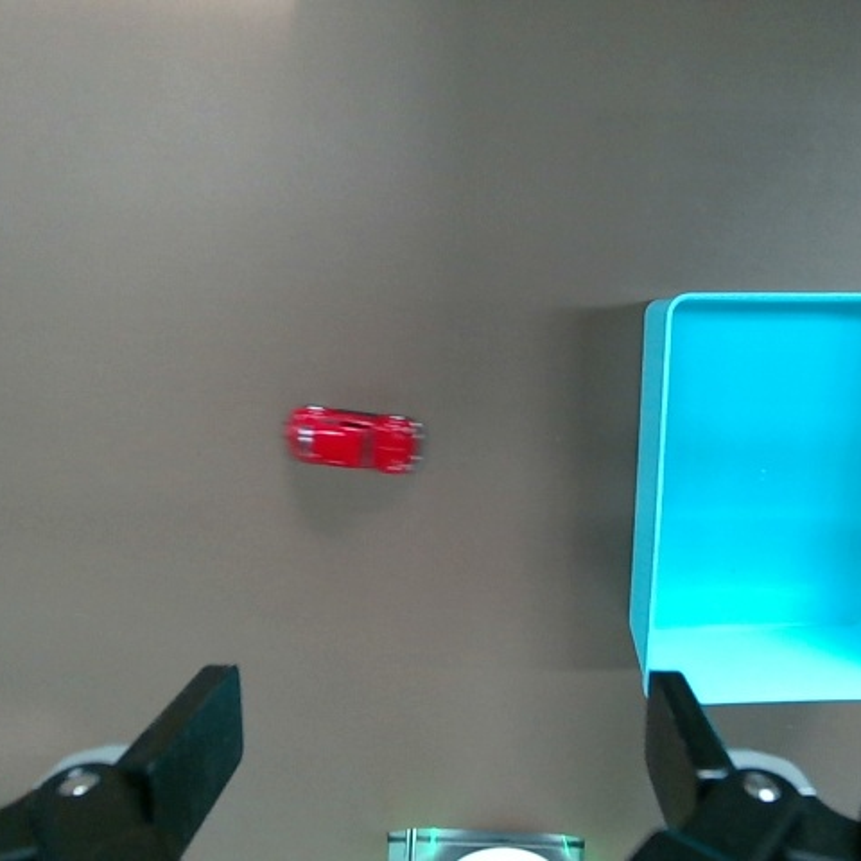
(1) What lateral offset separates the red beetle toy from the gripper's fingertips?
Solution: 113mm left
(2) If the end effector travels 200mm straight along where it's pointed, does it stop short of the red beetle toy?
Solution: yes
